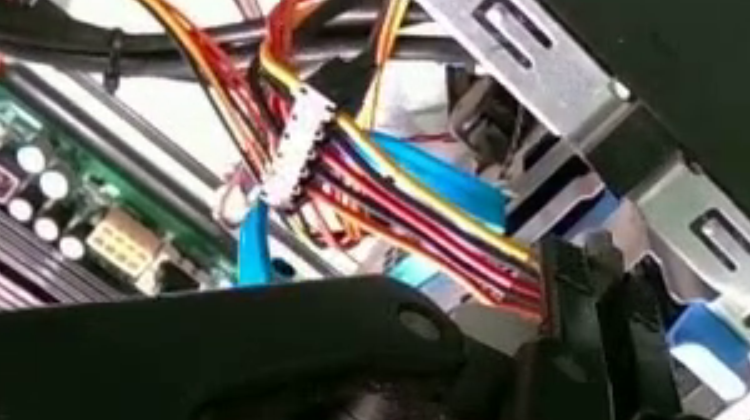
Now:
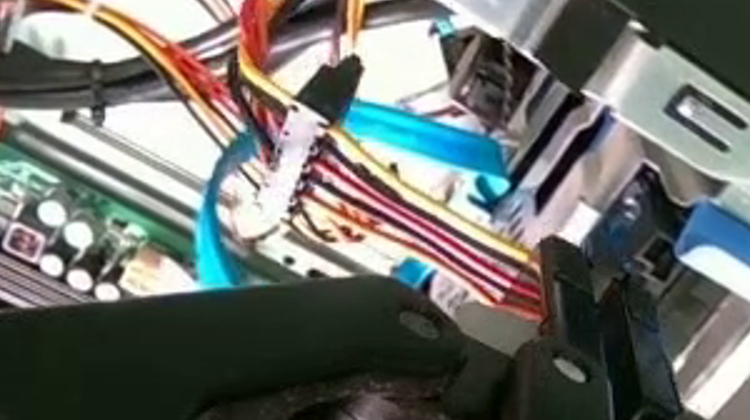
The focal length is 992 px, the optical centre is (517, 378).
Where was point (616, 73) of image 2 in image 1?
[653, 186]
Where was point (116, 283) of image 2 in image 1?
[82, 239]
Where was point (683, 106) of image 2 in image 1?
[706, 226]
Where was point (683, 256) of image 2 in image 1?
[672, 348]
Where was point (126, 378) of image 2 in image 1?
on the gripper
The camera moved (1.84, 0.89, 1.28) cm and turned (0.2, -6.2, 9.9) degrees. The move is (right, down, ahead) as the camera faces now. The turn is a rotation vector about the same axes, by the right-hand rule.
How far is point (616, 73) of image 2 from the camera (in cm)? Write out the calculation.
In image 1: (653, 186)
Lens distortion: small
Without the rotation = (653, 186) rotated by (-0.2, 6.2, -9.9) degrees = (728, 156)
Shift in x = 728 - 616 = 112 px
Pixels from centre = 728 - 517 = 211 px
Depth = (focal length · move right - pixels from centre · move ahead) / shift = (992 · 1.84 - 211 · 1.28) / 112 = (1825.28 - 270.08) / 112 = 1555.2 / 112 = 13.9 cm
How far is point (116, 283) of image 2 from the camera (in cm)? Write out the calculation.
In image 1: (82, 239)
Lens distortion: small
Without the rotation = (82, 239) rotated by (-0.2, 6.2, -9.9) degrees = (188, 313)
Shift in x = 188 - 116 = 72 px
Pixels from centre = 188 - 517 = -329 px
Depth = (focal length · move right - pixels from centre · move ahead) / shift = (992 · 1.84 - (-329) · 1.28) / 72 = (1825.28 - (-421.12)) / 72 = 2246.4 / 72 = 31.2 cm
